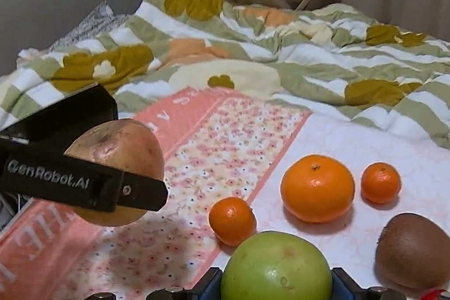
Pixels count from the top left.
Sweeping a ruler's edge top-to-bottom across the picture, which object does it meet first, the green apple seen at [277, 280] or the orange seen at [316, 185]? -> the orange
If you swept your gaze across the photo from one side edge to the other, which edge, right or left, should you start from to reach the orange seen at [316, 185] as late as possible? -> left
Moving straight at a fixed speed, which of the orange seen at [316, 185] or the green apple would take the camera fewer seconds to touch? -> the green apple
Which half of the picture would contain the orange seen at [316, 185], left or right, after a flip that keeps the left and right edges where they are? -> right
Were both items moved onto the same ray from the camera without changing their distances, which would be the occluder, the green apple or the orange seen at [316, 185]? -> the green apple
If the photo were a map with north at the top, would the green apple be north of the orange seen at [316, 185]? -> no
